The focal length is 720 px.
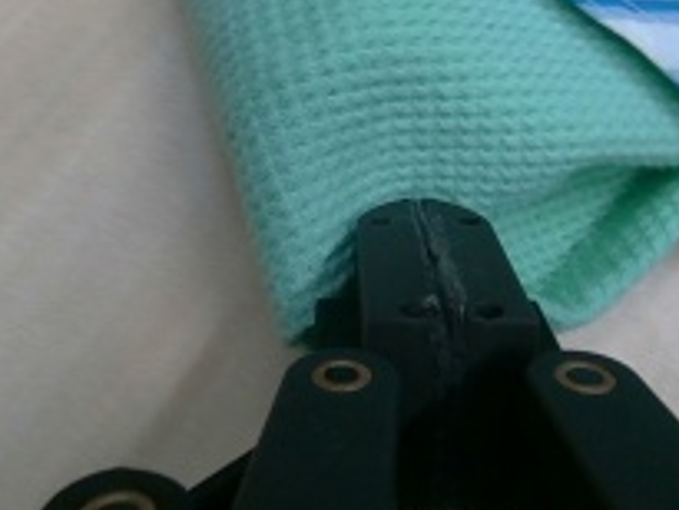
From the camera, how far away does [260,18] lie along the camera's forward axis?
0.311 ft

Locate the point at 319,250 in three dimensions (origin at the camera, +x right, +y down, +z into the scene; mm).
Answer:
(-2, -1, 91)

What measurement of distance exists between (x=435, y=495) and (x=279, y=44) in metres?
0.058

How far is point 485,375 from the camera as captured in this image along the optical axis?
0.076m

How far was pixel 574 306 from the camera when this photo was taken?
0.096 meters

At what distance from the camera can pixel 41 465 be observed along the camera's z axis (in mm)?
104

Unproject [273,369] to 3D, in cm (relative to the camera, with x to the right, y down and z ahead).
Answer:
(-1.0, 1.7, 10.9)

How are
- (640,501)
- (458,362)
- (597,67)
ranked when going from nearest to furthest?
1. (640,501)
2. (458,362)
3. (597,67)

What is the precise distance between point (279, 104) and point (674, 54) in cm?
5.6

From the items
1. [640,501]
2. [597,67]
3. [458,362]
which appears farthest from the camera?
[597,67]

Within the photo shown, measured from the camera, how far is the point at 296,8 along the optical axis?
0.094 metres

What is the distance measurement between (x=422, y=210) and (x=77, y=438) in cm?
5.9

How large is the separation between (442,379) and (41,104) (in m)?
0.082

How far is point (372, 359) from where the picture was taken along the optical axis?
0.072m

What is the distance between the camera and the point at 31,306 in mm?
109

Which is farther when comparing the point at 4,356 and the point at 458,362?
the point at 4,356

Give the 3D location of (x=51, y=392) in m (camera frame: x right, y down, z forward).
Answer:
(-0.042, 0.020, 0.106)

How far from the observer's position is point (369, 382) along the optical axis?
7.1 centimetres

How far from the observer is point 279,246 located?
91mm

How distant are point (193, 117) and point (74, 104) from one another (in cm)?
1.9

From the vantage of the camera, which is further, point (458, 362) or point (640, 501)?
point (458, 362)

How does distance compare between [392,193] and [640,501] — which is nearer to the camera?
[640,501]

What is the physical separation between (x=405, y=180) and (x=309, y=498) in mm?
49
